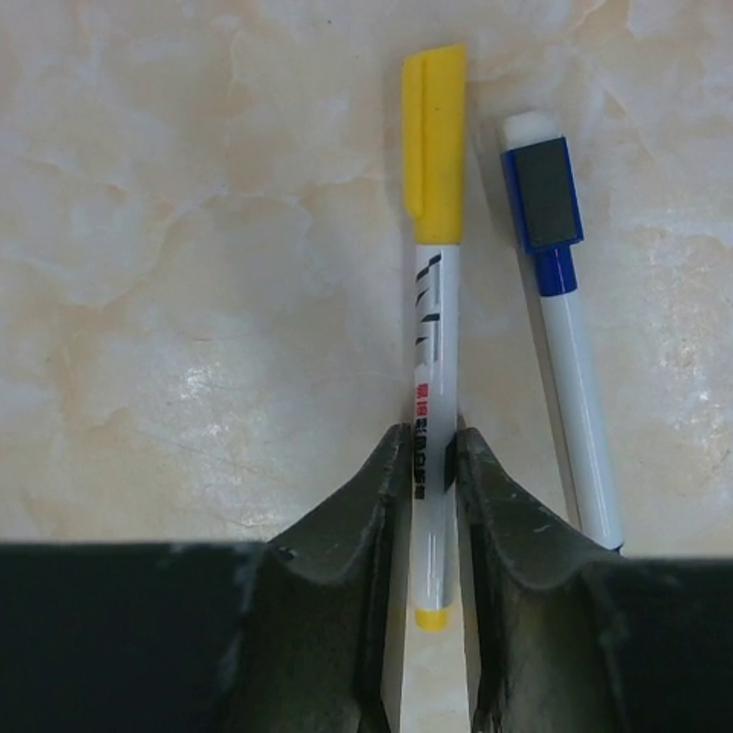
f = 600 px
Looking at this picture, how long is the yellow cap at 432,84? 4.0 centimeters
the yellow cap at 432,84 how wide 1.3 centimeters
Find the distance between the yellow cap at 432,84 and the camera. 12.4 centimeters
